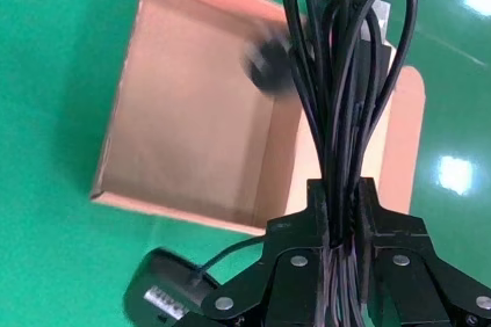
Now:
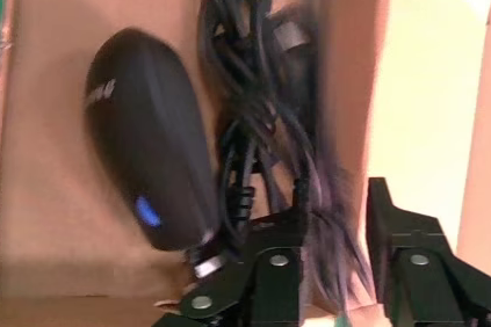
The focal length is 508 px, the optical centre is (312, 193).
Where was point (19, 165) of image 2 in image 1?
[120, 130]
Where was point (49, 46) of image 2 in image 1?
[140, 78]
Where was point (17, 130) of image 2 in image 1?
[121, 114]
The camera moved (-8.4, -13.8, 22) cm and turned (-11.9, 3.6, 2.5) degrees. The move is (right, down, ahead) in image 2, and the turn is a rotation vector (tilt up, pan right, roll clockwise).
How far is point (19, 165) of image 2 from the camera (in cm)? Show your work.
In image 1: (120, 130)
Lens distortion: small
Without the rotation = (120, 130) rotated by (11.9, -3.6, -2.5) degrees = (67, 25)
Shift in y = 25 - 165 = -140 px
Pixels from centre = 25 - 193 = -168 px
Depth = (focal length * move down - pixels from centre * move ahead) / shift = (508 * (-13.8) - (-168) * 22) / (-140) = (-7010.4 - (-3696)) / (-140) = -3314.4 / (-140) = 23.7 cm
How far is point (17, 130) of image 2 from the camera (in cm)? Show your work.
In image 1: (121, 114)
Lens distortion: small
Without the rotation = (121, 114) rotated by (11.9, -3.6, -2.5) degrees = (66, 7)
Shift in y = 7 - 130 = -123 px
Pixels from centre = 7 - 193 = -186 px
Depth = (focal length * move down - pixels from centre * move ahead) / shift = (508 * (-13.8) - (-186) * 22) / (-123) = (-7010.4 - (-4092)) / (-123) = -2918.4 / (-123) = 23.7 cm
